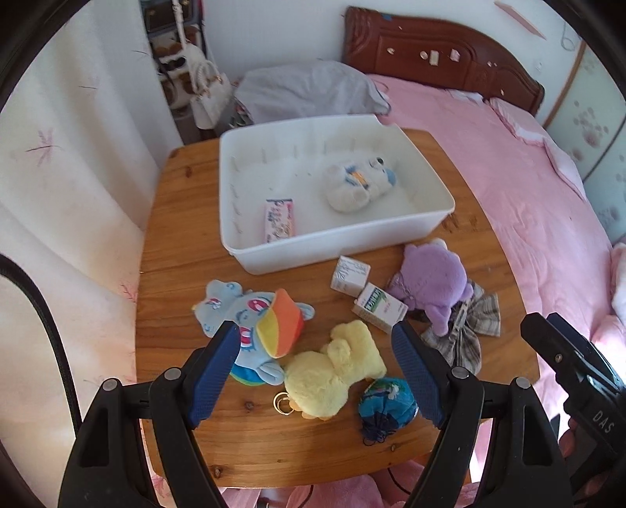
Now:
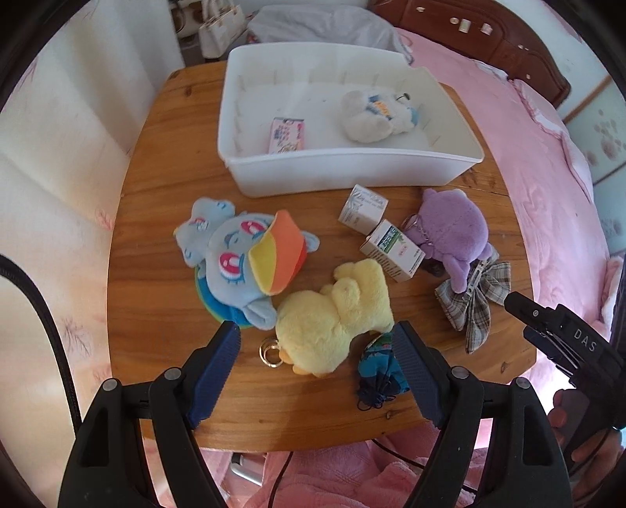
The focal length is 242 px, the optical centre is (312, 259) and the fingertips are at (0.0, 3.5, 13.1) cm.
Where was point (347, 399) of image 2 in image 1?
[353, 438]
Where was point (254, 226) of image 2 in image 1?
[259, 304]
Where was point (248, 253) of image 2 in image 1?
[256, 327]
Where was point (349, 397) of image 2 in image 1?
[353, 436]
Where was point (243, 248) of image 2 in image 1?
[252, 323]
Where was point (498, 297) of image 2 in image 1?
[487, 329]
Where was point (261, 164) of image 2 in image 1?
[259, 252]
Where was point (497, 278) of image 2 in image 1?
[485, 312]
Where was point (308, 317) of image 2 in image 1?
[309, 372]
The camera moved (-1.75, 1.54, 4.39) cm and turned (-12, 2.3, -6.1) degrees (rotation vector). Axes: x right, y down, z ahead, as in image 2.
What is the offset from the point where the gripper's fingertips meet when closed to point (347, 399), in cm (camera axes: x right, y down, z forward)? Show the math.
Same point in image 1: (353, 438)
Lens distortion: too large to triangulate
Depth by eye ≈ 20.8 cm
Right of the camera ≈ 3.5 cm
Down from the camera ≈ 13.8 cm
Offset = (right, down, depth) − fingertips = (3.5, 13.8, 20.8) − (0.0, 3.5, 13.1) = (3.5, 10.3, 7.7) cm
Would closing now pinch that exact spot? no
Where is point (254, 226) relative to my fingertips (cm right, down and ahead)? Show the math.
Same point in image 1: (259, 304)
Lens distortion: too large to triangulate
Depth by eye ≈ 18.3 cm
Right of the camera = (x − centre x) × depth / focal length = (254 − 312) × 18.3 / 242 = -4.4 cm
Down from the camera = (y − centre y) × depth / focal length = (226 − 259) × 18.3 / 242 = -2.5 cm
Offset = (right, down, depth) − fingertips = (-4.4, -2.5, 18.3) − (0.0, 3.5, 13.1) = (-4.4, -6.0, 5.2) cm
Would closing now pinch that exact spot? no
